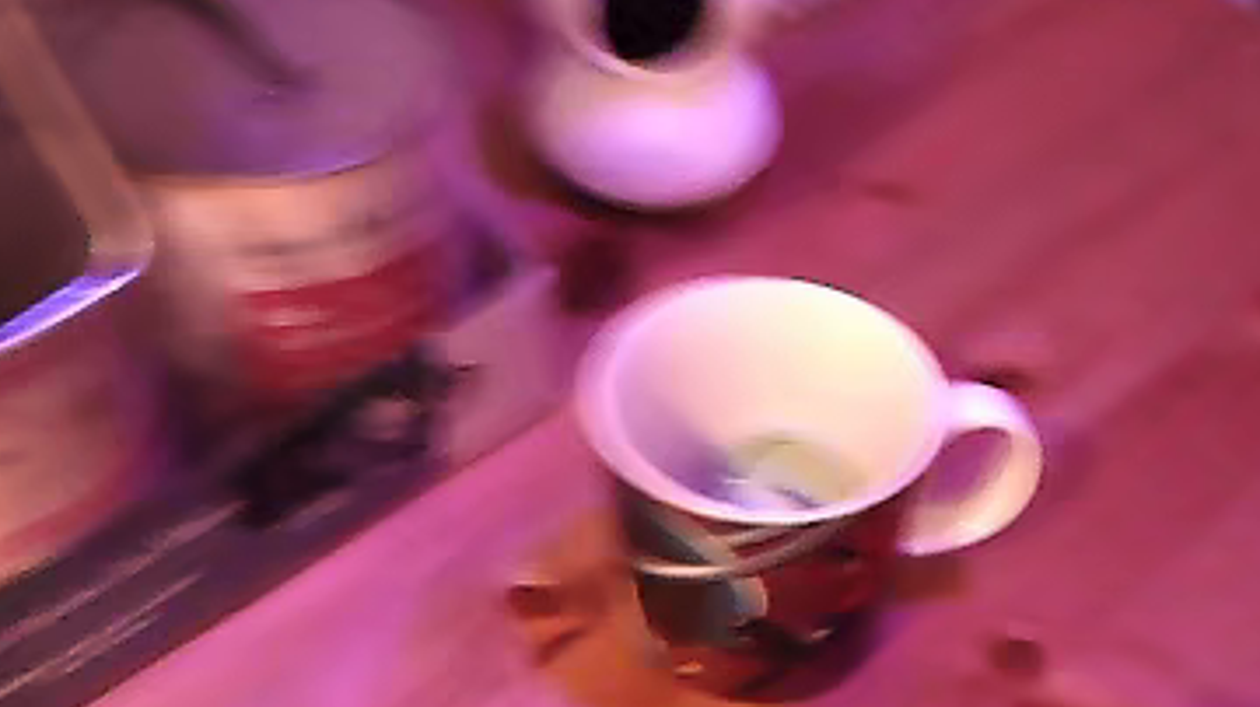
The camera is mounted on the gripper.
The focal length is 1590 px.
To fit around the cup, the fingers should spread 3.5 inches.
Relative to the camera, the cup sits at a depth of 16.6 inches.
